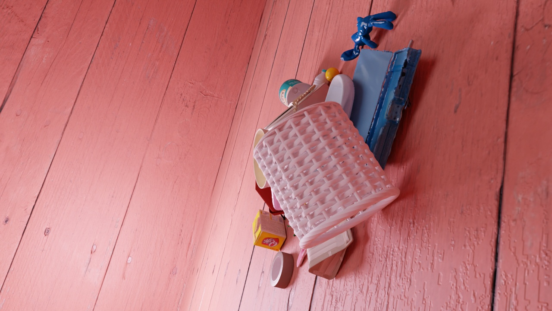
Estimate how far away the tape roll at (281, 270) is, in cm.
106.8
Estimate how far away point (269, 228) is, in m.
1.161
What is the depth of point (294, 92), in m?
1.266
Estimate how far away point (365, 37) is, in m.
0.932
